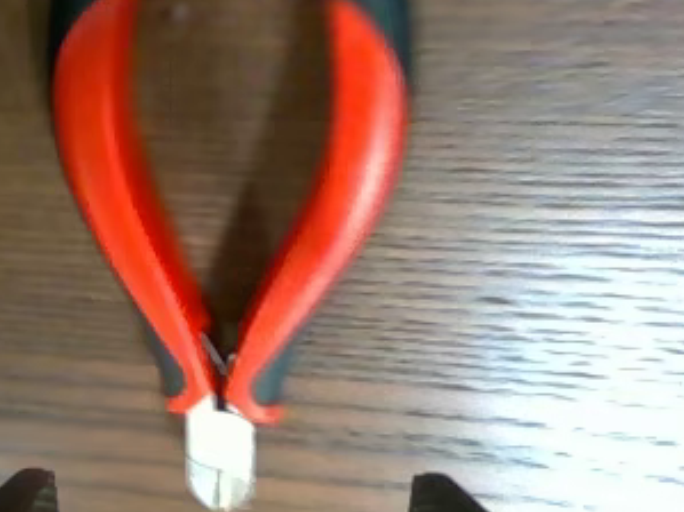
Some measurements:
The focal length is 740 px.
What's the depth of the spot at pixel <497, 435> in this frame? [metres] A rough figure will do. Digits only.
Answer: 0.15
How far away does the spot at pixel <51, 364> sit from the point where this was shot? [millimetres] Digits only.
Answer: 139
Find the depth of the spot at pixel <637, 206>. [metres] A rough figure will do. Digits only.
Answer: 0.12
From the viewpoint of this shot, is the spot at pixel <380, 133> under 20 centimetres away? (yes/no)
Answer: Yes
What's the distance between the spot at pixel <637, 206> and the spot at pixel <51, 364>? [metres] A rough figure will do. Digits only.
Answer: 0.11
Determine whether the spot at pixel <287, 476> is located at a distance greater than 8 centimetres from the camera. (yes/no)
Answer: Yes
